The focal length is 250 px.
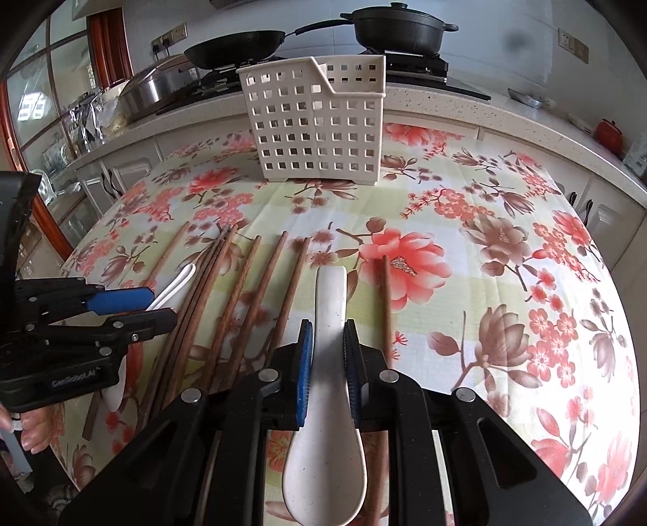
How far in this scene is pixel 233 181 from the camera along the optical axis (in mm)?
311

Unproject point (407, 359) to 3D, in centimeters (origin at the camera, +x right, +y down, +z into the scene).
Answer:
(5.1, 5.7, 14.2)

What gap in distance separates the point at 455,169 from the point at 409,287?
0.758 feet

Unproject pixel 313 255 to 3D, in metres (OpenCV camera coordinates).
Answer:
(-0.009, -0.010, 0.206)

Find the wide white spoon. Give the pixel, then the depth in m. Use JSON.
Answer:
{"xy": [330, 404], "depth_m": 0.091}

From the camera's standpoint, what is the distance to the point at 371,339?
154 mm

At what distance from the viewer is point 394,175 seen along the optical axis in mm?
288

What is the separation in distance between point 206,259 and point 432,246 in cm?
20.1

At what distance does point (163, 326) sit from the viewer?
5.60 inches

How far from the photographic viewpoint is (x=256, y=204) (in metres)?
0.27

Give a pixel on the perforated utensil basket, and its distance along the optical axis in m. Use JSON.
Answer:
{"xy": [319, 121], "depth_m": 0.226}

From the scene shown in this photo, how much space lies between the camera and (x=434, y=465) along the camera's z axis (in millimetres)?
41

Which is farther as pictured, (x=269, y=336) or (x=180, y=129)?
(x=180, y=129)

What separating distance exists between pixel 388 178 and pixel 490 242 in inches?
5.60

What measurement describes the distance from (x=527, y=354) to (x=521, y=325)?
0.081 ft

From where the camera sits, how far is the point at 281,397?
73mm

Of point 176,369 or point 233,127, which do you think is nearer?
point 176,369

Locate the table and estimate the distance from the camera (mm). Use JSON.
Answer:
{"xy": [505, 263], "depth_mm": 184}

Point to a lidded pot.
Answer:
(398, 28)

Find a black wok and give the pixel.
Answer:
[239,48]

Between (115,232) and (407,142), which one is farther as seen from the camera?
(407,142)

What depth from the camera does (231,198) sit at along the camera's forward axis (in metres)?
0.28
